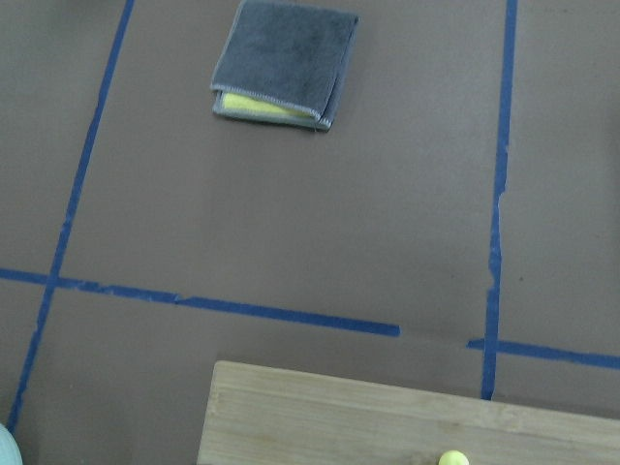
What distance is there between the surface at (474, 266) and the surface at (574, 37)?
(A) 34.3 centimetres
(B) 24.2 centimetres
B
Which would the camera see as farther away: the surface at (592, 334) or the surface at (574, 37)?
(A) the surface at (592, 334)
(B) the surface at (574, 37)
B
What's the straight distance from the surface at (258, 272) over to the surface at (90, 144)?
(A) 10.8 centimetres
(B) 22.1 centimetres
B
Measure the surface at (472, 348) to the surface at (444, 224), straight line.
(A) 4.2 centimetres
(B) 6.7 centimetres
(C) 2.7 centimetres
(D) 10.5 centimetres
D
